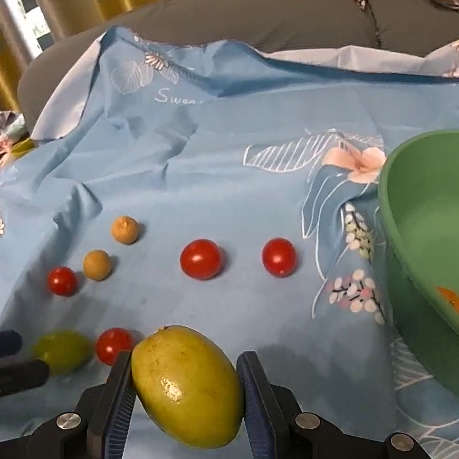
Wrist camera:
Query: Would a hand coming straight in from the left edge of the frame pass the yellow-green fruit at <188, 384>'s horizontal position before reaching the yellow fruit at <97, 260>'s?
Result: No
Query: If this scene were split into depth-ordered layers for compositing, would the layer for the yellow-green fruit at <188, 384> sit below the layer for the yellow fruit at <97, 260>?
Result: No
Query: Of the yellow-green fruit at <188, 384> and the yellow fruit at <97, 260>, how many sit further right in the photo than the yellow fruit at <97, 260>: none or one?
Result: One
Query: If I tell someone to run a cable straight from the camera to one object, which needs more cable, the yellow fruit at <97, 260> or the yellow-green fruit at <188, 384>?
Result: The yellow fruit
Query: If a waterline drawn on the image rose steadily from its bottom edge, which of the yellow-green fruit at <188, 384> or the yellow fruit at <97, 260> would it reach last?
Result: The yellow fruit
